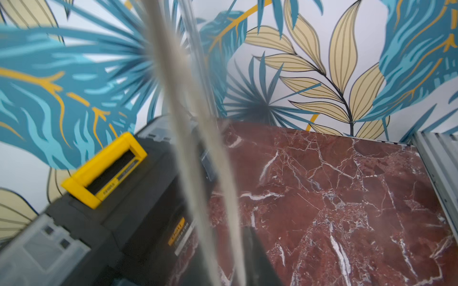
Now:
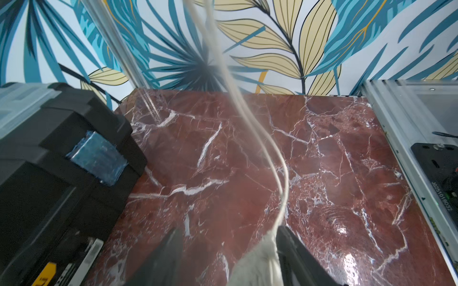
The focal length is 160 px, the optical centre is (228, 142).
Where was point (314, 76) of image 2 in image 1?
[363, 123]
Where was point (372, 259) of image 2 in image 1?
[406, 279]
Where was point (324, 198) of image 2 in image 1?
[365, 224]
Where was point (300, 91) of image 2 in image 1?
[348, 133]
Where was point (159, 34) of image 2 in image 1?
[237, 82]
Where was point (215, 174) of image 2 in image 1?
[273, 188]
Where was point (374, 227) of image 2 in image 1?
[411, 255]
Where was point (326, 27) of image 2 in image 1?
[375, 87]
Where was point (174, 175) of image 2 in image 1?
[241, 184]
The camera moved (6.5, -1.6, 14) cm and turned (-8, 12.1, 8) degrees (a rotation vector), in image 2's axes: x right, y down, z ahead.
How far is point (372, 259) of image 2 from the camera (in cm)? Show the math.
Match in image 1: (406, 279)
Lens distortion: small, but non-square pixels can throw off triangulation
Depth: about 22.2 cm
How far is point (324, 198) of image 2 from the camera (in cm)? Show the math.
Match in image 1: (365, 224)
Lens distortion: small, but non-square pixels can throw off triangulation
Depth: about 27.7 cm
